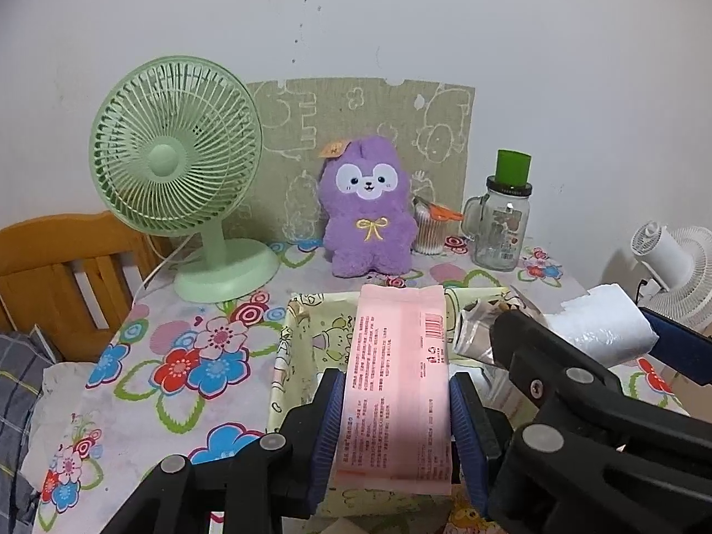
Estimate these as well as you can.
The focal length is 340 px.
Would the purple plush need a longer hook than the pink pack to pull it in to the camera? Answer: yes
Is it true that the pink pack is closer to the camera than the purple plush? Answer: yes
